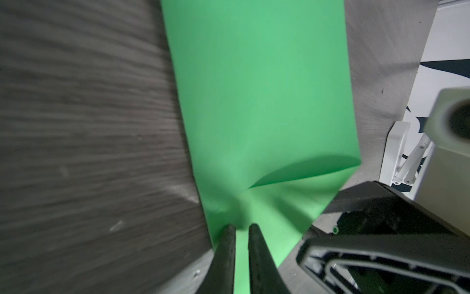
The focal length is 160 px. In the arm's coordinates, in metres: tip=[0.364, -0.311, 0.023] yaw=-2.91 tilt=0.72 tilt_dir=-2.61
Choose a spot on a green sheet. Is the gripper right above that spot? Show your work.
Green sheet: at (260, 54)
Going straight down, the gripper lands at: (237, 234)
Gap right in the picture ≈ 0.009 m
Gap up in the picture ≈ 0.089 m
Picture right, in the arm's axes = (cos(yaw), sin(yaw)) = (cos(-2.91), sin(-2.91)) = (-0.973, -0.230)
Picture up, in the arm's axes = (-sin(yaw), cos(yaw)) = (0.230, -0.973)
Move = gap right * picture right + gap up * picture up = 0.009 * (-0.973, -0.230) + 0.089 * (0.230, -0.973) = (0.012, -0.089) m
Target = tip + move = (0.364, -0.311) + (0.012, -0.089) = (0.376, -0.400) m
Distance to move = sqrt(0.012^2 + (-0.089)^2) = 0.090 m
Lined up (within 0.02 m)? 0.090 >= 0.02, so no
